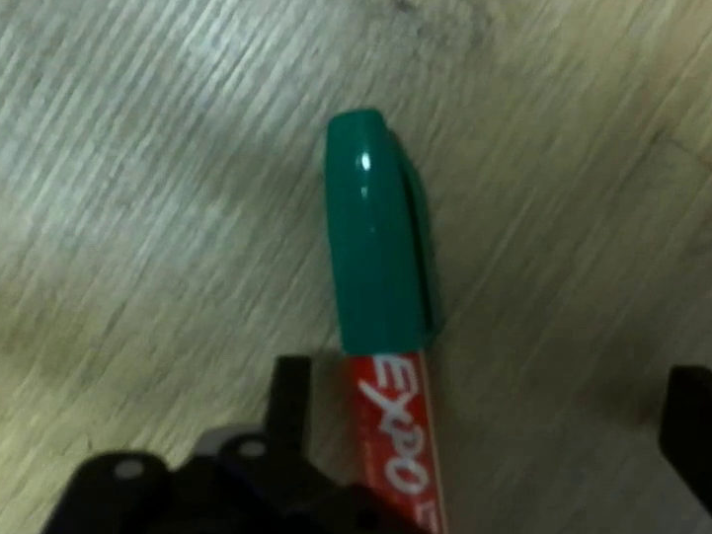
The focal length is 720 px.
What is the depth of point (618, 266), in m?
0.17
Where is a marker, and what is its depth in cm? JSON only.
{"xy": [375, 196], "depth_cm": 15.6}
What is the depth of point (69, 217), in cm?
17.5
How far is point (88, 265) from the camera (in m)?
0.18
